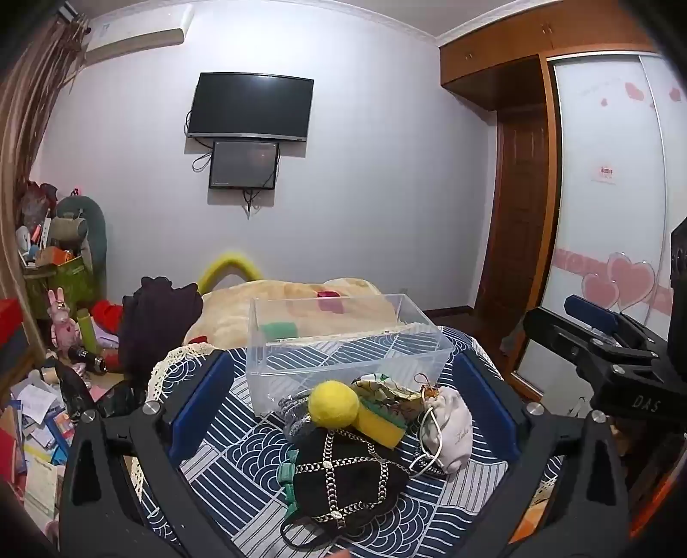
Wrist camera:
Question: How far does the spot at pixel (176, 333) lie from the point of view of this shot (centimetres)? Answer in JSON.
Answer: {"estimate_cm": 65.1}

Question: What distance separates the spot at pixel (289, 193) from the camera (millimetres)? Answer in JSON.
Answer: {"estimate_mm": 1560}

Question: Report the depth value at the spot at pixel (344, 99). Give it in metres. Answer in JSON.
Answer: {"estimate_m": 1.476}

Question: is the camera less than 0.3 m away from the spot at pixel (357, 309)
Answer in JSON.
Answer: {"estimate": false}

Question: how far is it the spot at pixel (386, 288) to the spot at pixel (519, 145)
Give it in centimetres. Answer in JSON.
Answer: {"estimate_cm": 174.1}

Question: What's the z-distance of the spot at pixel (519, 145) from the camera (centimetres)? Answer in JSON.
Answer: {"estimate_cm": 170.1}

